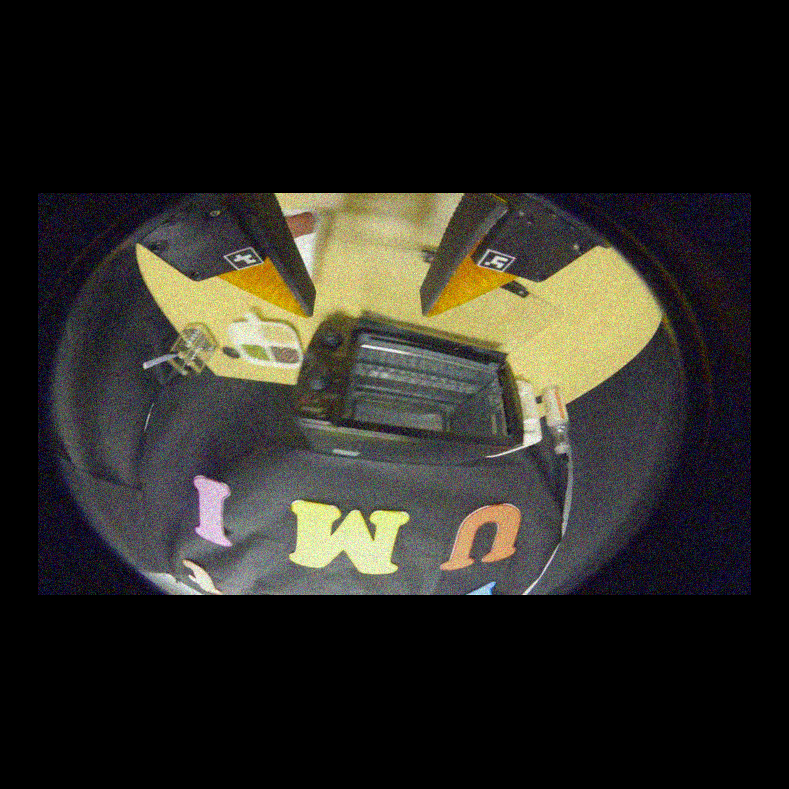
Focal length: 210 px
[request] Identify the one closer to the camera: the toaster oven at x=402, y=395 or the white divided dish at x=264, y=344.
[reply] white divided dish
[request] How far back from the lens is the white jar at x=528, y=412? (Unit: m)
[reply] 0.40
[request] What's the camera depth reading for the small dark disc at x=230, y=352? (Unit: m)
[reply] 0.39
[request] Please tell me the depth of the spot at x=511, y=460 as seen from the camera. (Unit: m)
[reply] 0.65
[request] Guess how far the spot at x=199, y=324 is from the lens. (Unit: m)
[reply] 0.29
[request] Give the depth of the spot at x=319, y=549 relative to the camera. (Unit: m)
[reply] 0.46
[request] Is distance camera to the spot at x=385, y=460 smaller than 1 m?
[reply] yes
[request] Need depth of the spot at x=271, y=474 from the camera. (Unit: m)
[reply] 0.52
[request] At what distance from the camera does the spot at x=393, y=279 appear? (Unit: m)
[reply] 0.25
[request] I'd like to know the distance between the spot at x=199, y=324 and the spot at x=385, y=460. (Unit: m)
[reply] 0.66
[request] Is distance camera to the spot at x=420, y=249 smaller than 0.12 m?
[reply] no
